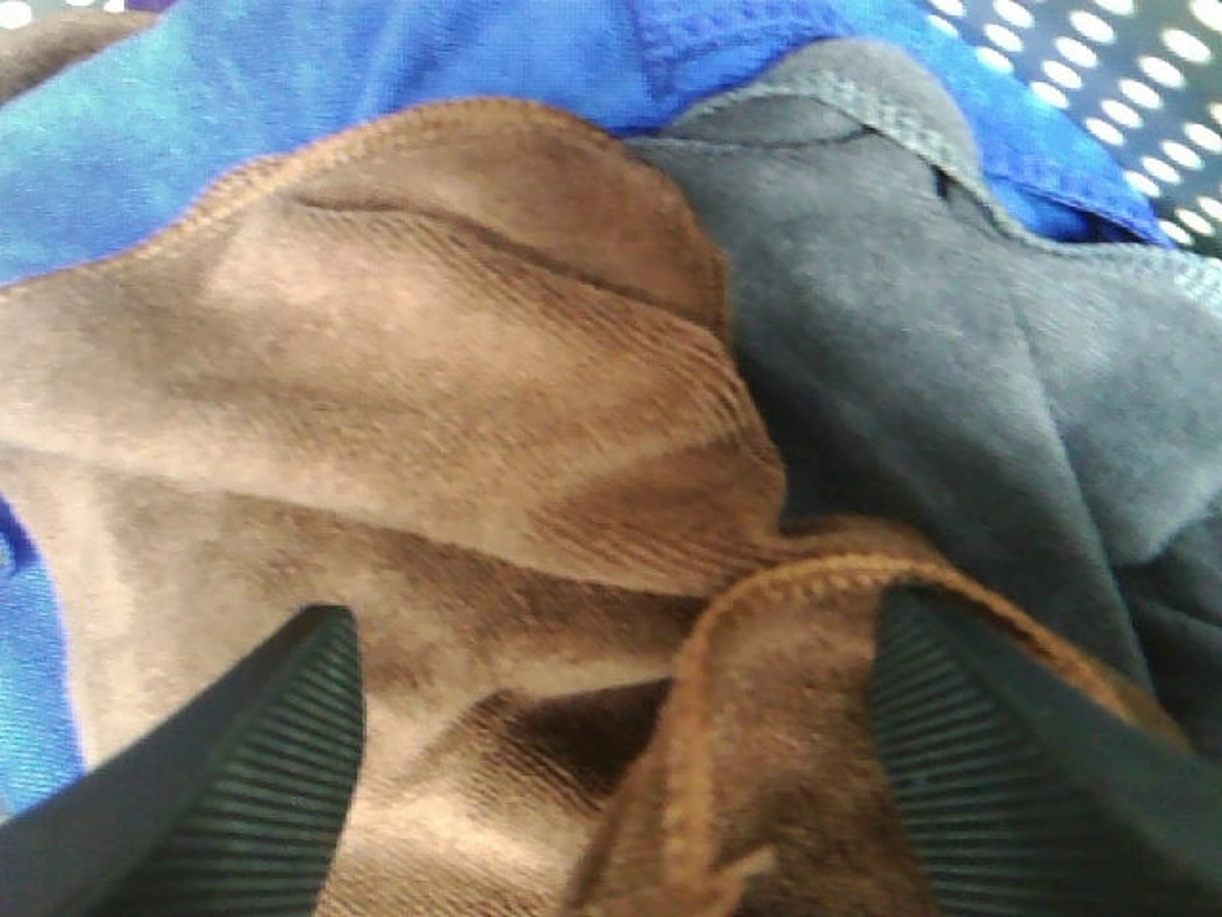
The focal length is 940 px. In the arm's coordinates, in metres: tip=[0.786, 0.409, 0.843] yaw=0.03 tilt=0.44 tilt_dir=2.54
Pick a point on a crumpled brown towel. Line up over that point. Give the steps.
Crumpled brown towel: pixel (442, 383)
Going straight down, the gripper lands at: (641, 629)
Offset right in the image ≈ -0.025 m
Offset up in the image ≈ 0.035 m
Image right, in the arm's axes = (cos(yaw), sin(yaw)) = (cos(0.03), sin(0.03)) = (1.000, 0.030)
Image up, in the arm's axes = (-sin(yaw), cos(yaw)) = (-0.030, 1.000)
Move = offset right × image right + offset up × image up = -0.025 × (1.000, 0.030) + 0.035 × (-0.030, 1.000) = (-0.026, 0.034) m
Goal = tip + move = (0.786, 0.409) + (-0.026, 0.034) = (0.760, 0.443) m
Length of the move = √((-0.026)² + 0.034²) = 0.043 m
Lined up to begin with (within 0.02 m)? 0.043 ≥ 0.02, so no
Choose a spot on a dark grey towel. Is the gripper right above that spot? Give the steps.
Dark grey towel: pixel (955, 365)
Going straight down, the gripper lands at: (641, 629)
Offset right in the image ≈ 0.040 m
Offset up in the image ≈ 0.038 m
Image right, in the arm's axes = (cos(yaw), sin(yaw)) = (cos(0.03), sin(0.03)) = (1.000, 0.030)
Image up, in the arm's axes = (-sin(yaw), cos(yaw)) = (-0.030, 1.000)
Move = offset right × image right + offset up × image up = 0.040 × (1.000, 0.030) + 0.038 × (-0.030, 1.000) = (0.039, 0.039) m
Goal = tip + move = (0.786, 0.409) + (0.039, 0.039) = (0.825, 0.448) m
Length of the move = √(0.039² + 0.039²) = 0.055 m
Lined up (within 0.02 m)? 0.055 ≥ 0.02, so no
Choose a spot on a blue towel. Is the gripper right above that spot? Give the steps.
Blue towel: pixel (289, 79)
Going straight down, the gripper lands at: (641, 629)
Offset right in the image ≈ -0.081 m
Offset up in the image ≈ 0.087 m
Image right, in the arm's axes = (cos(yaw), sin(yaw)) = (cos(0.03), sin(0.03)) = (1.000, 0.030)
Image up, in the arm's axes = (-sin(yaw), cos(yaw)) = (-0.030, 1.000)
Move = offset right × image right + offset up × image up = -0.081 × (1.000, 0.030) + 0.087 × (-0.030, 1.000) = (-0.084, 0.085) m
Goal = tip + move = (0.786, 0.409) + (-0.084, 0.085) = (0.702, 0.494) m
Length of the move = √((-0.084)² + 0.085²) = 0.120 m
Lined up (within 0.02 m)? 0.120 ≥ 0.02, so no
